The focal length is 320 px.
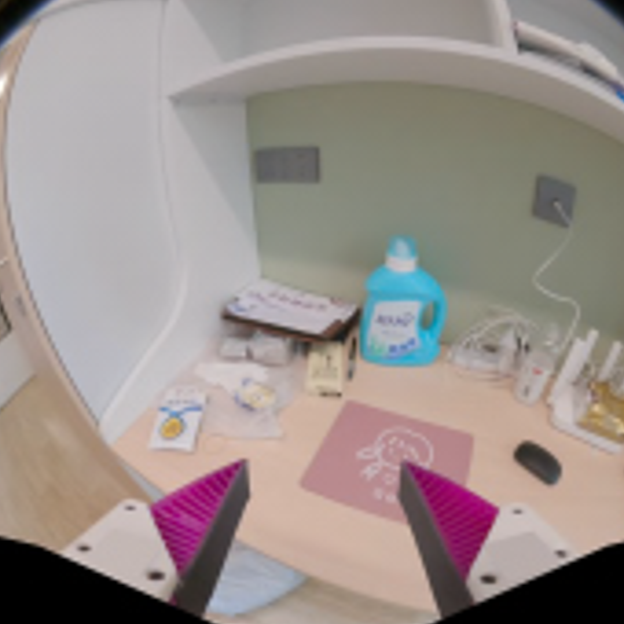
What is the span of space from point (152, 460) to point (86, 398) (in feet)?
0.580

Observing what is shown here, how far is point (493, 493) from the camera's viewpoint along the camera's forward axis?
1.315ft

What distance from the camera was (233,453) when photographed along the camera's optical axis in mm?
514

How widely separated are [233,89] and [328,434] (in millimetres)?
733

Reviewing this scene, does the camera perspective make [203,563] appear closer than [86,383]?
Yes

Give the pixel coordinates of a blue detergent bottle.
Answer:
(401, 306)

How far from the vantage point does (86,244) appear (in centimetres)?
44.0

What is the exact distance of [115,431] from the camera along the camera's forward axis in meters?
0.532

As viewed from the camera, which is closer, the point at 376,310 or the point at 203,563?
the point at 203,563

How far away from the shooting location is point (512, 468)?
0.436 metres

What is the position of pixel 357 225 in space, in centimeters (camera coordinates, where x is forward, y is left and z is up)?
(71.6, -10.3, 20.0)

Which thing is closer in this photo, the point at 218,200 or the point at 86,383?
the point at 86,383

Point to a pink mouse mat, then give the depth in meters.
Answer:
[379,449], 0.507 meters

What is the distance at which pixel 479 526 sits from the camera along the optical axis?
0.270ft

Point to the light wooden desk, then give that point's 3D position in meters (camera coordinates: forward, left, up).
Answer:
(280, 490), at (0.450, 0.052, -0.278)

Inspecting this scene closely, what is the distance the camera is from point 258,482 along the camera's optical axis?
0.462 meters

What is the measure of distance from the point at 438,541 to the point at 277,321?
65.5cm

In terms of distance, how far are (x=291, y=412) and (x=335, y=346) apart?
191mm

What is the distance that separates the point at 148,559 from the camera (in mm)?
61

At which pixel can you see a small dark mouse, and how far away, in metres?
(537, 464), 0.409 metres

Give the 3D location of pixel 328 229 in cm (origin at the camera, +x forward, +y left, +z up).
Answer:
(75.6, -3.8, 20.0)
